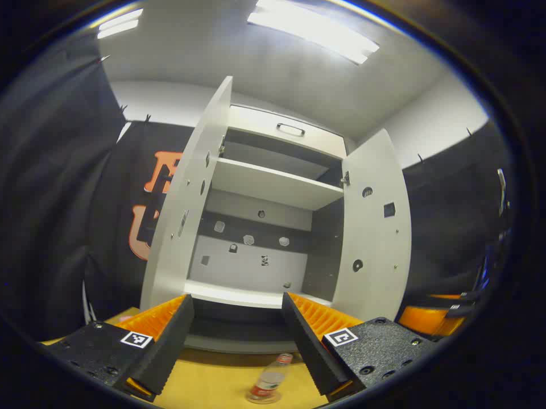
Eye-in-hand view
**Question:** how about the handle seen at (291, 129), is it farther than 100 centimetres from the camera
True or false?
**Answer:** false

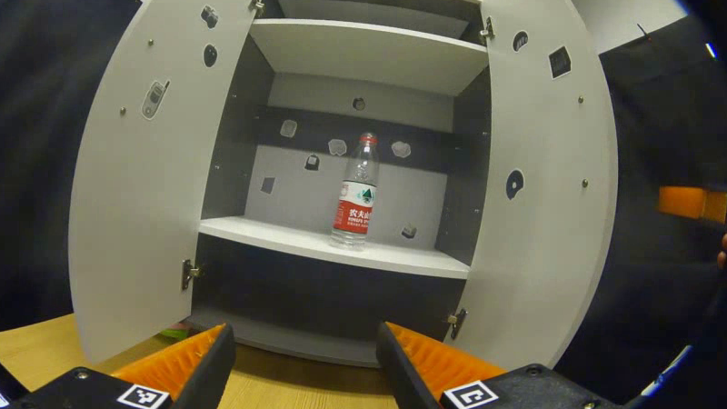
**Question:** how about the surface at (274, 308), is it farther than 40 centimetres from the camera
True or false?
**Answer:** true

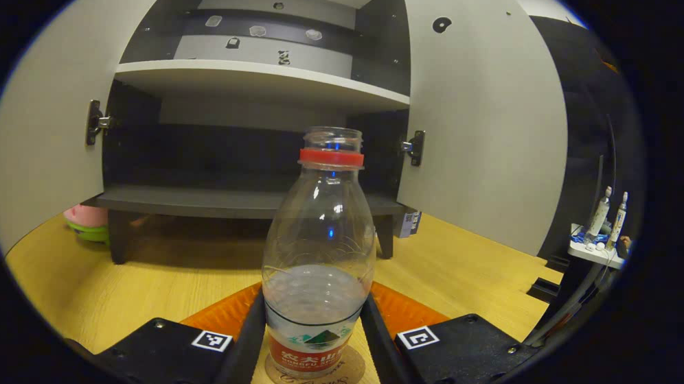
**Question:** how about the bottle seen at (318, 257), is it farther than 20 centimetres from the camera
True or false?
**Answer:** false

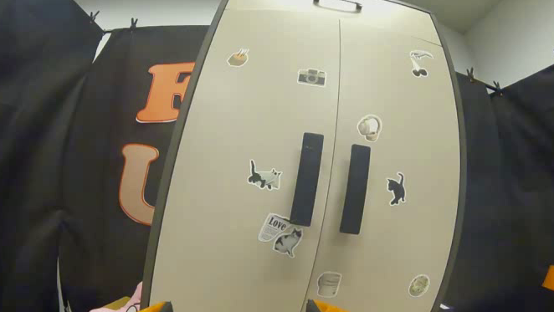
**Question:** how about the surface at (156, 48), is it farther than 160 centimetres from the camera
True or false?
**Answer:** false

